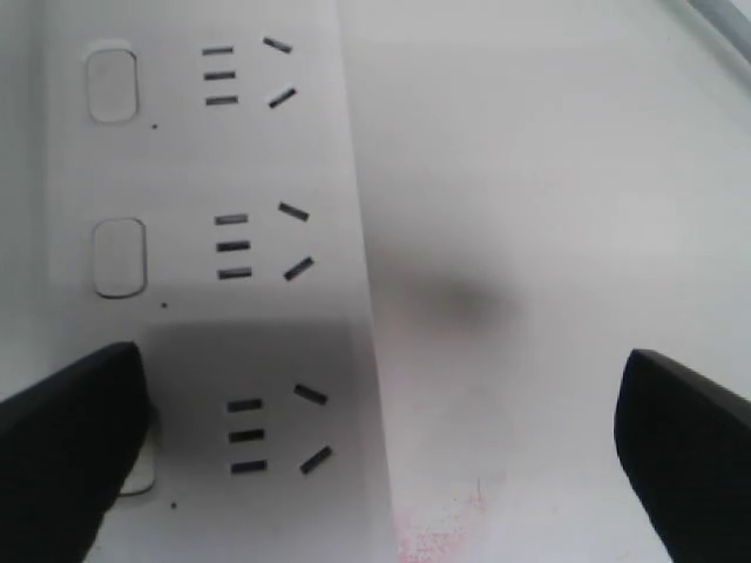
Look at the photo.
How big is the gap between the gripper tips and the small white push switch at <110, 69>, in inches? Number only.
3.8
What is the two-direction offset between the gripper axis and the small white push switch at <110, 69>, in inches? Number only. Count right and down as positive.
[-2.4, -2.7]
